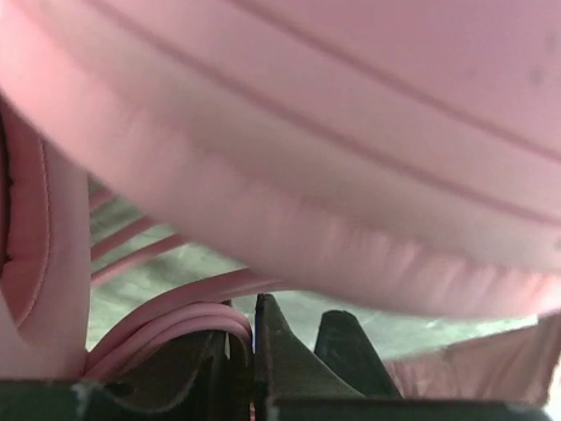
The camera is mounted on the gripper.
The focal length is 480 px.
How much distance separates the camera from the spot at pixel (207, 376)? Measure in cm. It's roughly 8.5 centimeters from the lens.
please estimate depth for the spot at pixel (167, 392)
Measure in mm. I'd say 74 millimeters.
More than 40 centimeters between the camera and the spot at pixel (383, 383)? no
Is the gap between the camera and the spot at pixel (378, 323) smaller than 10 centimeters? no
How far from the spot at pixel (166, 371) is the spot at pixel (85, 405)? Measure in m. Approximately 0.054 meters.
